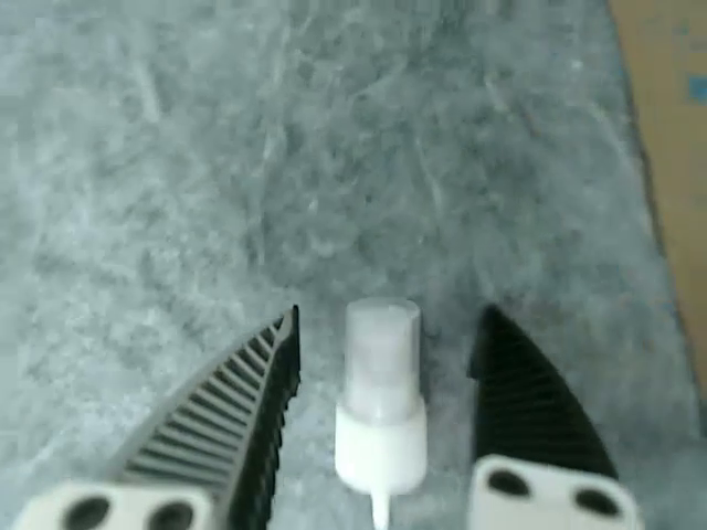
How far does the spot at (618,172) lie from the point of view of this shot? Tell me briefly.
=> 4.7 inches from the camera.
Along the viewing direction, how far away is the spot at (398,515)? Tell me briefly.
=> About 5.4 inches from the camera.
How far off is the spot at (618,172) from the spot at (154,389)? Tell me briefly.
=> ~5.1 inches
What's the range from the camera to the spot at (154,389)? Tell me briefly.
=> Approximately 5.3 inches.
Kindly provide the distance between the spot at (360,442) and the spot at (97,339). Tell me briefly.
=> Close to 3.0 inches.
